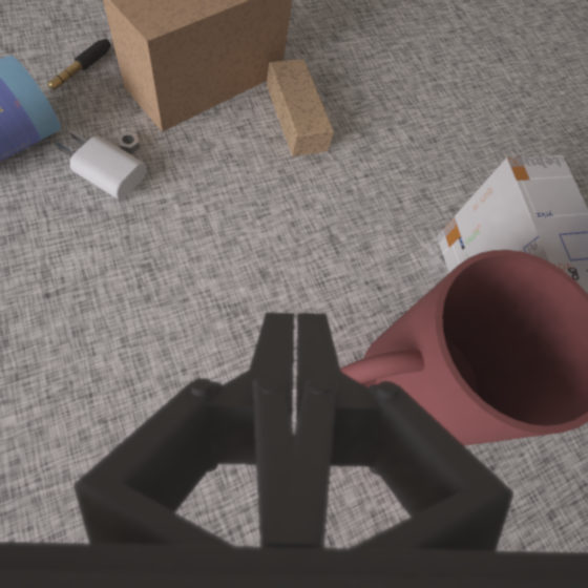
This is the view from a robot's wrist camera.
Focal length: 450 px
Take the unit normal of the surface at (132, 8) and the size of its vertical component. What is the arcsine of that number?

90 deg.

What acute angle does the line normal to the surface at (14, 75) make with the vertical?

13 deg.

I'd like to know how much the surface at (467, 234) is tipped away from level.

90 deg.

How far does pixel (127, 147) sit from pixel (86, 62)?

8 centimeters.

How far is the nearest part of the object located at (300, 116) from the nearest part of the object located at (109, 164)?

11 centimeters.

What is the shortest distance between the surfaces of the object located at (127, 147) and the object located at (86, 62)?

6 centimeters.

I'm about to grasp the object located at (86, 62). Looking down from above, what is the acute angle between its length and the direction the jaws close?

59 deg.

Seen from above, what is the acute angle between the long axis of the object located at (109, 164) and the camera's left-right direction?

31 deg.

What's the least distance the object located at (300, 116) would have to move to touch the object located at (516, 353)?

15 centimeters.

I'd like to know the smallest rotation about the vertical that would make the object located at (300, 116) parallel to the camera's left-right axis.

73 deg.

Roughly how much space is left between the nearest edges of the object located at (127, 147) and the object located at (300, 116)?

11 centimeters.

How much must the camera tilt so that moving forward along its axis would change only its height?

24 deg.

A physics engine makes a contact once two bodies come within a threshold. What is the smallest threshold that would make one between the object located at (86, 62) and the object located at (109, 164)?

5 centimeters.

